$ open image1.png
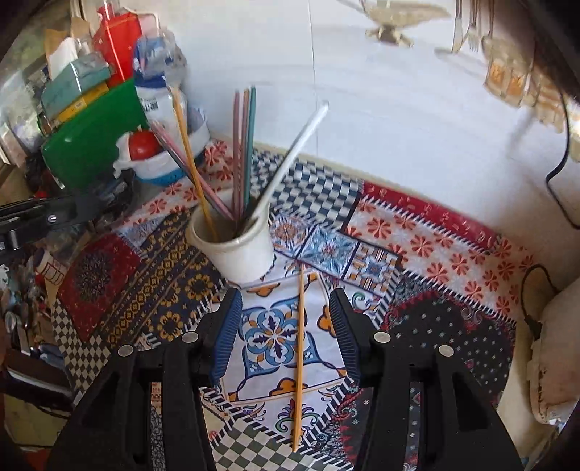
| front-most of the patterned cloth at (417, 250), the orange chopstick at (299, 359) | The orange chopstick. |
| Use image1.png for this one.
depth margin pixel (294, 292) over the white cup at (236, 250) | 55 mm. |
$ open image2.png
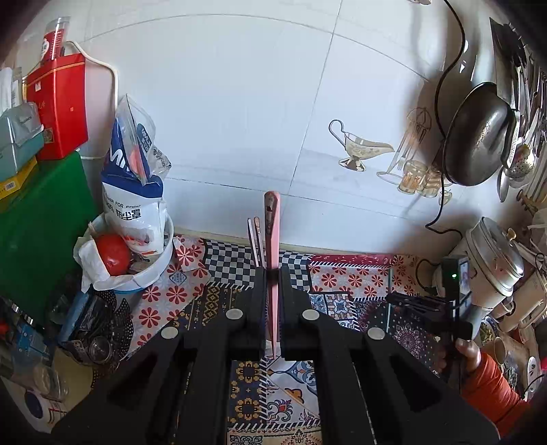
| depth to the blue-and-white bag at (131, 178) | 215 mm. |
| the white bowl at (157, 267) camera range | 295 mm. |
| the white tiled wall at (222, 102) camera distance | 273 mm. |
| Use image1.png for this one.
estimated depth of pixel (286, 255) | 307 mm. |
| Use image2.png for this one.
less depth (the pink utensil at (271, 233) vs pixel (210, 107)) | The pink utensil at (271, 233). |
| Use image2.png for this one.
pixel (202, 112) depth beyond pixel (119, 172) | 75 mm. |
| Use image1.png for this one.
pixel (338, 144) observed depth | 315 mm. |
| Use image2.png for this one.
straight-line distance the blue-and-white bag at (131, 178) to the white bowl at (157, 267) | 151 mm. |
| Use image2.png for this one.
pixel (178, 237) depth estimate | 404 mm. |
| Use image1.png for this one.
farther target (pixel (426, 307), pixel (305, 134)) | Pixel (426, 307). |
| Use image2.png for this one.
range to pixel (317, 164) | 345 mm. |
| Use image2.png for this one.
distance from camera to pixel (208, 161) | 338 mm. |
